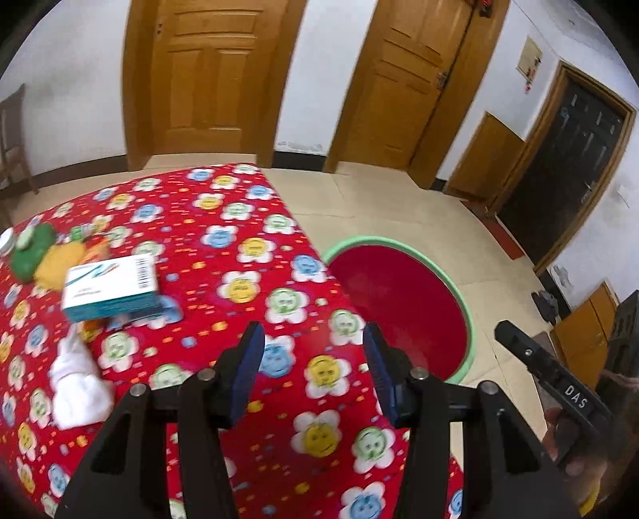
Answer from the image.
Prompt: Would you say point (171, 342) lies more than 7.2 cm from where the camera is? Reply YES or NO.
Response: YES

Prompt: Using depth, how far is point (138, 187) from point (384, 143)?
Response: Just about 187.5 cm.

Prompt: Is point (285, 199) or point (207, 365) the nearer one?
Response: Point (207, 365) is closer.

